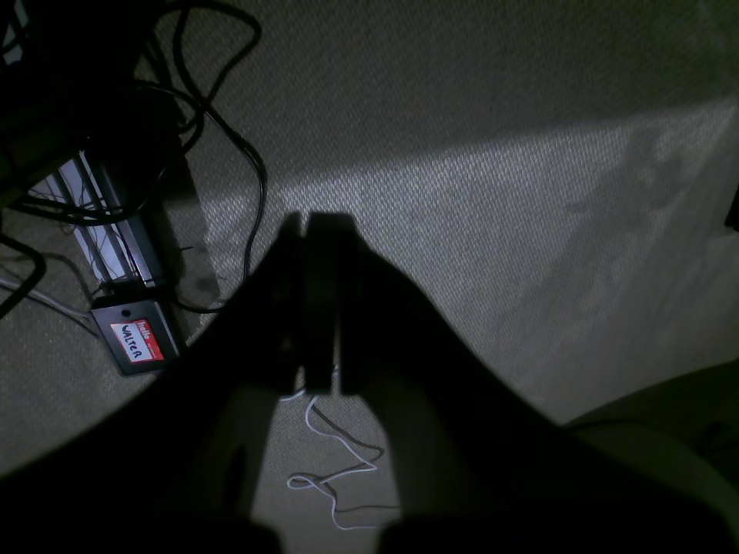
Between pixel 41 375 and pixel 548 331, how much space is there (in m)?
0.89

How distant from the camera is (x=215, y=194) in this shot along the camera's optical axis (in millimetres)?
556

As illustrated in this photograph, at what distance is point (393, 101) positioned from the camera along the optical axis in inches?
21.32

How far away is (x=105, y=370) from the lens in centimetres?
68.4

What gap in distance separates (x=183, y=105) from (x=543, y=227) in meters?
0.55

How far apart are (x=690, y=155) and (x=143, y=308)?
82.0 cm

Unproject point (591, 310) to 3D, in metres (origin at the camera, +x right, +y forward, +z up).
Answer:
(0.393, 0.799, -0.060)

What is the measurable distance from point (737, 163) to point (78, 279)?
1020 millimetres

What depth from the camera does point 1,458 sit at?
0.73 m

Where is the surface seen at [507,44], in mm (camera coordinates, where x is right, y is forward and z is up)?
(167, 537, 286)

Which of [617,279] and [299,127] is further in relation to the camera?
[617,279]

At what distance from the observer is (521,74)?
559 millimetres

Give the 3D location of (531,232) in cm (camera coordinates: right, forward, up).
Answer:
(24.9, 68.5, 6.9)

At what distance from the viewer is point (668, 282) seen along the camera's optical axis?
0.80 metres

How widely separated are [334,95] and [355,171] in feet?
0.34

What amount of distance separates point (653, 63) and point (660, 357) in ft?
1.90

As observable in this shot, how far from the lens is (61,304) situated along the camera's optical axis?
0.61 meters

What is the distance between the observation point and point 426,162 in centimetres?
59.1

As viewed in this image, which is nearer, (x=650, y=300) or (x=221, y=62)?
(x=221, y=62)

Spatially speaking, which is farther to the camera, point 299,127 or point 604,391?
point 604,391

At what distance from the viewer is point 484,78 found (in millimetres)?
551
